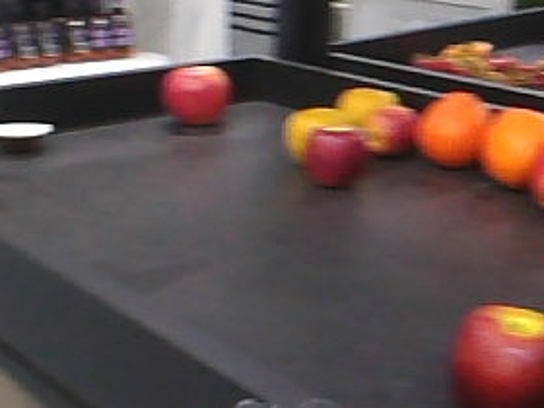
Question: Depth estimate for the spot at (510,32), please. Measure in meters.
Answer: about 2.019 meters

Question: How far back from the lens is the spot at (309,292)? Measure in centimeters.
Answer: about 85.6 centimeters

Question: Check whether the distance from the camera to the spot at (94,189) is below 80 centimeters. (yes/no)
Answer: no

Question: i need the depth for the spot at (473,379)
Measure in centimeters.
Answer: about 59.9 centimeters

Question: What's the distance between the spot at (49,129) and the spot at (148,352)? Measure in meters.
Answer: about 0.728 meters

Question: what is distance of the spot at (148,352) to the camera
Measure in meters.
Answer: about 0.630 meters

